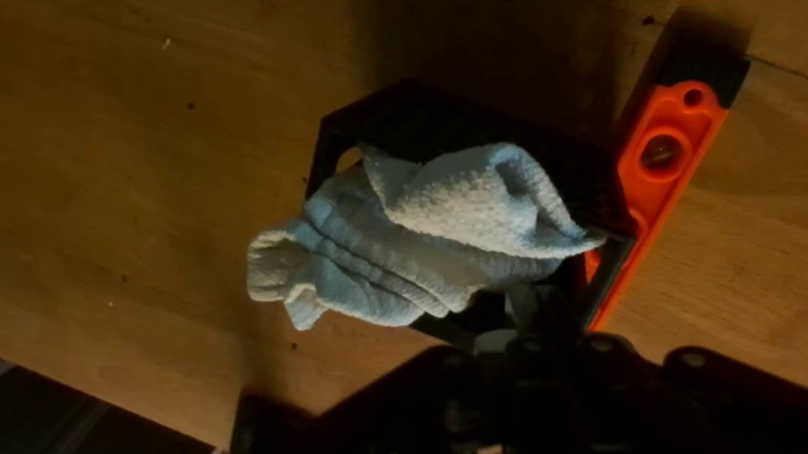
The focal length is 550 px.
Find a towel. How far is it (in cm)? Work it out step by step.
Location: (414, 264)
Opposite edges: (252, 240), (582, 227)
Apparent size = √((582 − 252)² + (240 − 227)²) = 330 px
Physical size ≈ 13.3 cm
Distance = focal length × physical size ÷ apparent size = 550 × 13.3 ÷ 330 = 22.2 cm
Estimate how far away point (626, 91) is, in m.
0.31
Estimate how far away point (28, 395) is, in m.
1.02
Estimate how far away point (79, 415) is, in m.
1.03
